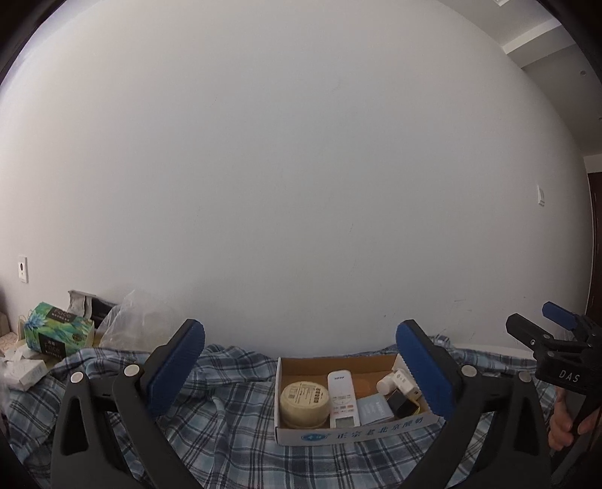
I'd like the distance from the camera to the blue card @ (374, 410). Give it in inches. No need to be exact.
10 inches
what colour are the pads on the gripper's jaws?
dark blue
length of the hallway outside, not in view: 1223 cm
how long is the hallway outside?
1223 cm
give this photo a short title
gripper facing a box of odds and ends
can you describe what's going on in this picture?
a gripper with dark jaws and blue pads is facing a surface covered in rumpled checked cloth, with a shallow box of small items sitting near the middle. there's a plain pale wall behind it, some clutter off to the left, and a hand holding another gripper device at the right edge.
